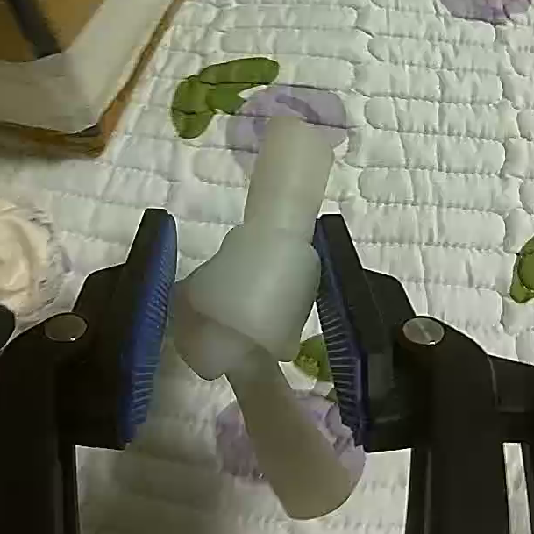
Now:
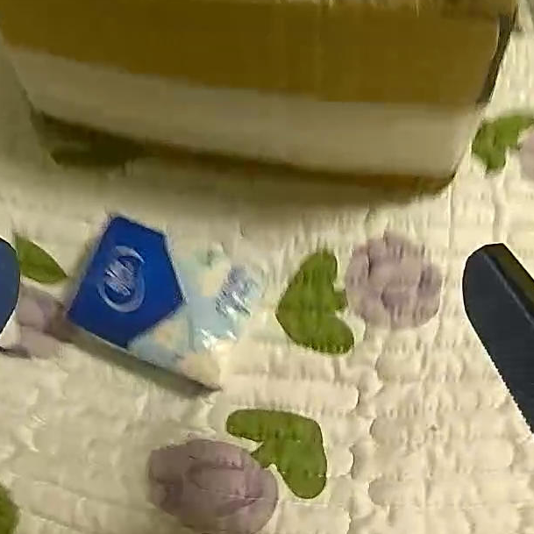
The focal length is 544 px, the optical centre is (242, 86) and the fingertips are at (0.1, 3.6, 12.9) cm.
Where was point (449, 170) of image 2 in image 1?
[77, 132]
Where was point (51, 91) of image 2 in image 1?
out of view
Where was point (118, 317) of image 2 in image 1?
out of view
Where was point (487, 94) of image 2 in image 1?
[50, 40]
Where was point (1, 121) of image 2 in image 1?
out of view
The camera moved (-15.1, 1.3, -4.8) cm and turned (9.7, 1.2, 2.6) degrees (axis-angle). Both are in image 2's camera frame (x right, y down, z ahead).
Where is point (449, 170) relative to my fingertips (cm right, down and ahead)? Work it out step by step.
In image 1: (77, 132)
Lens distortion: significant, but it mostly cancels in the depth
With the camera's turn undone = (77, 132) rotated by (-9.7, -1.2, -2.6) degrees = (64, 236)
Disparity in x = 64 - 449 = -385 px
Pixels from centre = 64 - 242 = -178 px
Depth = (focal length * move right - pixels from centre * move ahead) / disparity = (544 * (-15.1) - (-178) * (-4.8)) / (-385) = (-8214.4 - 854.4) / (-385) = -9068.8 / (-385) = 23.6 cm
Right of the camera ~ 9.5 cm
Down from the camera ~ 3.9 cm
From the fingertips = (right, down, depth) - fingertips = (9.5, 3.9, 23.6) - (0.1, 3.6, 12.9) = (9.4, 0.3, 10.7) cm
If I closed now, would that point be between the fingertips? no
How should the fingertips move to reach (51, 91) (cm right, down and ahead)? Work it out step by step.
In image 1: out of view, so can't triangulate
Estimated depth ~ 24.7 cm
Right of the camera ~ -9.1 cm
Down from the camera ~ 0.3 cm
From the fingertips = (right, down, depth) - fingertips = (-9.1, 0.3, 24.7) - (0.1, 3.6, 12.9) = (-9.2, -3.3, 11.8) cm
If I closed now, would that point be between the fingertips? no
